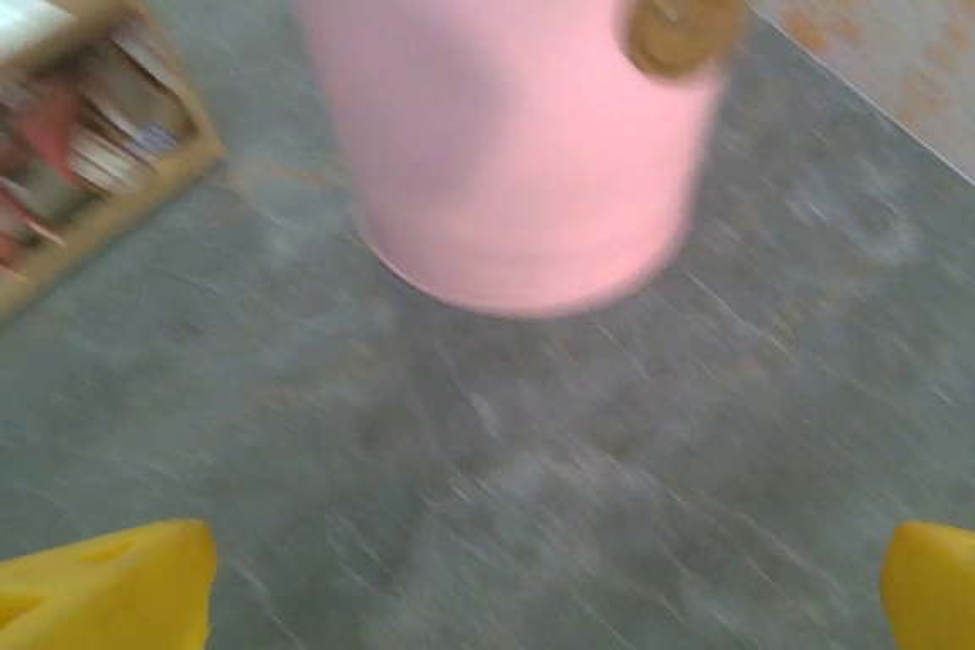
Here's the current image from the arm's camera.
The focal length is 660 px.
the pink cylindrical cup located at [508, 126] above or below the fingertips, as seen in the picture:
above
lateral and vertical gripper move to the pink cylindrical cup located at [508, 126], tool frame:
left 8 millimetres, then up 47 millimetres
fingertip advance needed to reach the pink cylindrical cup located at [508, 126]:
66 millimetres
